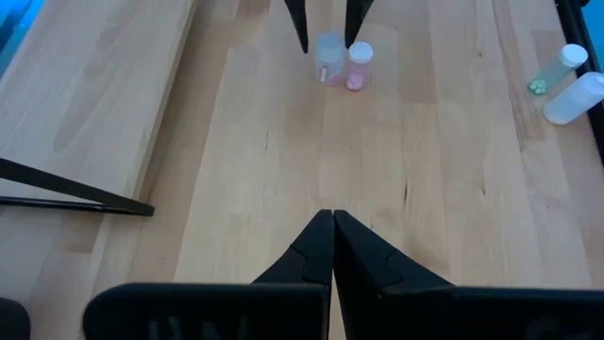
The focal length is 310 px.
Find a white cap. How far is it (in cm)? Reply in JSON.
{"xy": [573, 56], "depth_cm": 33.7}
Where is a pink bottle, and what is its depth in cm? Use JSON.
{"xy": [361, 51], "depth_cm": 34.1}
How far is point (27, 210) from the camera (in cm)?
34.0
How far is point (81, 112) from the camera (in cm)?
33.4
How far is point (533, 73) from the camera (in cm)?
40.7
